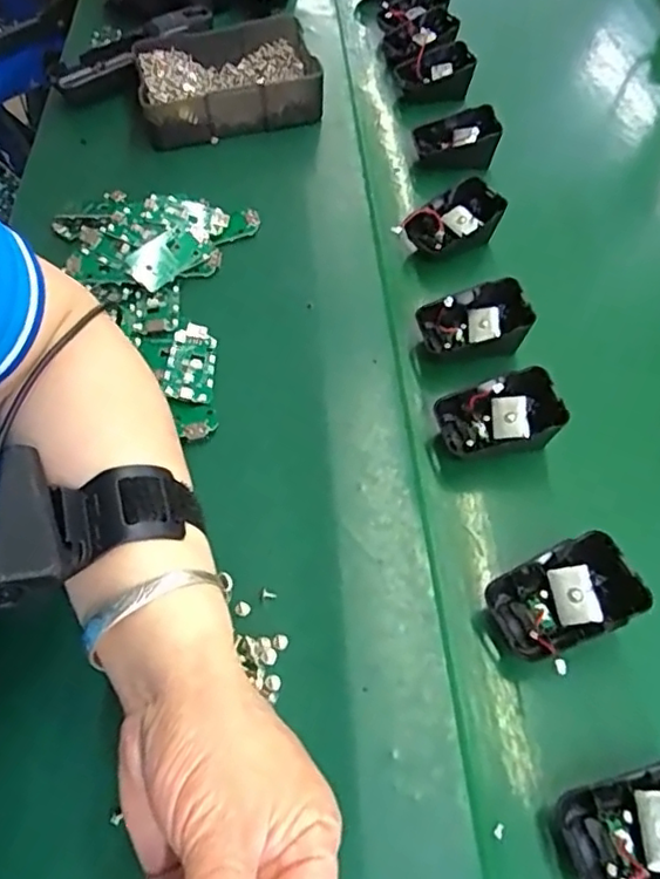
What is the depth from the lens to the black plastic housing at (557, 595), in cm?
34.6
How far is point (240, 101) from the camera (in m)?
0.615
